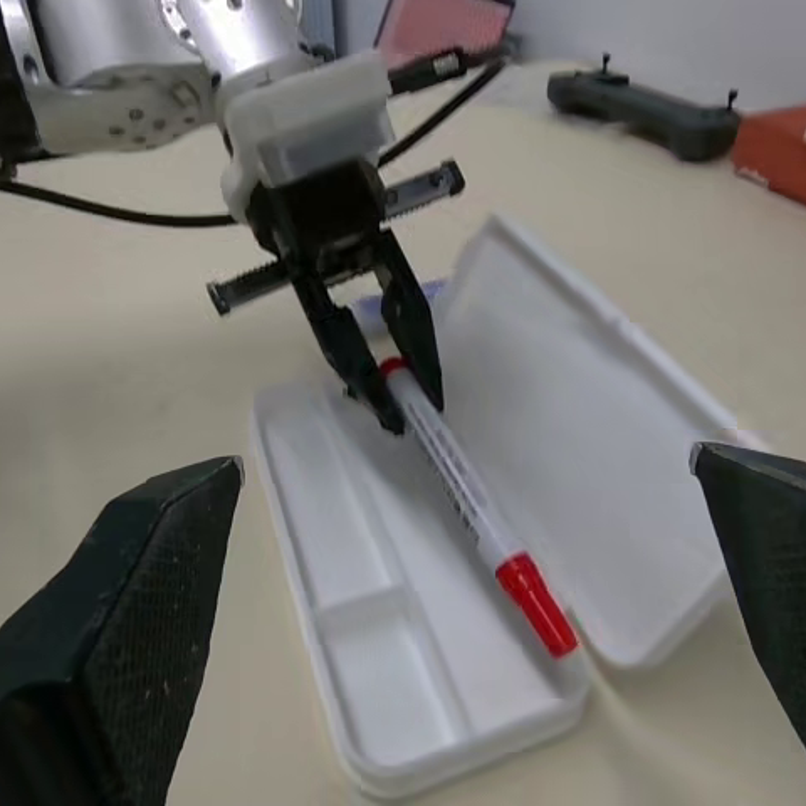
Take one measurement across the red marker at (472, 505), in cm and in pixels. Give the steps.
True span ≈ 13.6 cm
Edge pixels: (382, 365), (567, 654)
Span in the image = sqrt((567 - 382)^2 + (654 - 365)^2) = 343 px
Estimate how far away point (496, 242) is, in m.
0.294
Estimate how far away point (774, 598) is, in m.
0.080
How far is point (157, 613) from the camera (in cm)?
6.9
